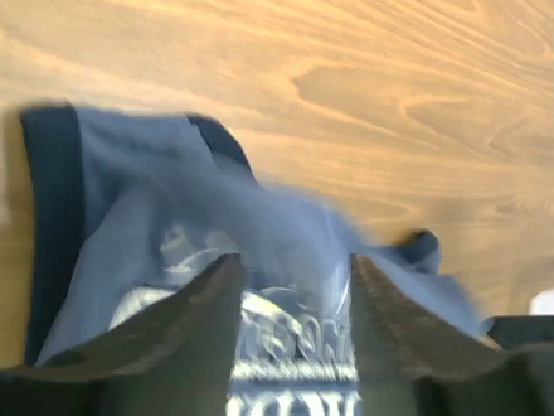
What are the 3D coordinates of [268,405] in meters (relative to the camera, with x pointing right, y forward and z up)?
(-0.004, 0.253, -0.101)

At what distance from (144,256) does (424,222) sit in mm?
237

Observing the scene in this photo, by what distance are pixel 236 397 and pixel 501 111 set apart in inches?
13.82

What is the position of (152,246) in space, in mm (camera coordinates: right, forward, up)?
(-52, 212, -16)

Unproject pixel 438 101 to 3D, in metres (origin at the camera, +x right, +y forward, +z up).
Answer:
(0.124, 0.370, 0.082)

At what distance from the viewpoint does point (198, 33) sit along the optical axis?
0.23 m

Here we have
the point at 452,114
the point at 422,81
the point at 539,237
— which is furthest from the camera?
the point at 539,237

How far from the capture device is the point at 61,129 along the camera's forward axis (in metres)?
0.20

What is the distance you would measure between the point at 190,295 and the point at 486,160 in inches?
15.23

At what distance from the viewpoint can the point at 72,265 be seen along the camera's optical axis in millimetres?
201

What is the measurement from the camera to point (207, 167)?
0.23 m

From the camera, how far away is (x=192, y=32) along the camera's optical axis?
0.23 m

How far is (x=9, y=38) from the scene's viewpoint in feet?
0.60

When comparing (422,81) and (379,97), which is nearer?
(379,97)

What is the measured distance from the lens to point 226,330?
119mm

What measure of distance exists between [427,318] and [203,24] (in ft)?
0.62

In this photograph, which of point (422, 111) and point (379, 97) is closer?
point (379, 97)

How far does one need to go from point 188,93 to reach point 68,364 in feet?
0.59

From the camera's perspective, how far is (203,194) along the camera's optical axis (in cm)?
22.6

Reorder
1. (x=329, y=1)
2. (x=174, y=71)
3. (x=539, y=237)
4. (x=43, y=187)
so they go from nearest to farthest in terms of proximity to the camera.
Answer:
(x=43, y=187), (x=174, y=71), (x=329, y=1), (x=539, y=237)

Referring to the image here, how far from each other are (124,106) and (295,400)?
0.17 metres

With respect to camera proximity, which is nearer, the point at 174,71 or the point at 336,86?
the point at 174,71

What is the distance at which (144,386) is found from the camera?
0.07m
